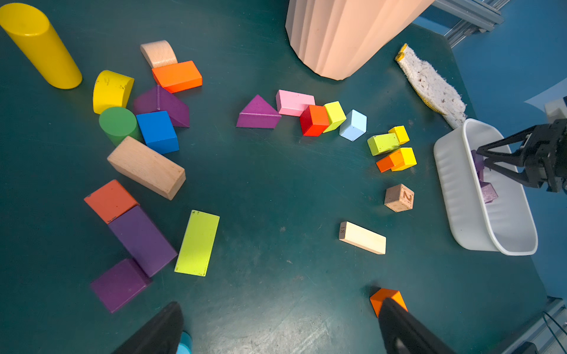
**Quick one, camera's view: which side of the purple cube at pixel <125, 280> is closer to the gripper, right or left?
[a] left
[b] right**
b

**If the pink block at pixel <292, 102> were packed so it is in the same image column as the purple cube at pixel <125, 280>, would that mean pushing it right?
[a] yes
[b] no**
b

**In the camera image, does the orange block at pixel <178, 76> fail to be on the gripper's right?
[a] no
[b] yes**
b

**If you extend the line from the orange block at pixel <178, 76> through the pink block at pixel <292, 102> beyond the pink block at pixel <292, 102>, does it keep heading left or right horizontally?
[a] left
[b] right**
b

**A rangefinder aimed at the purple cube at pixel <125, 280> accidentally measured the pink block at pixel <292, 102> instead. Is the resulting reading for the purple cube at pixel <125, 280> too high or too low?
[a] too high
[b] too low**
a

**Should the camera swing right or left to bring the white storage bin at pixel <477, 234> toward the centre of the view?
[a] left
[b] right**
b

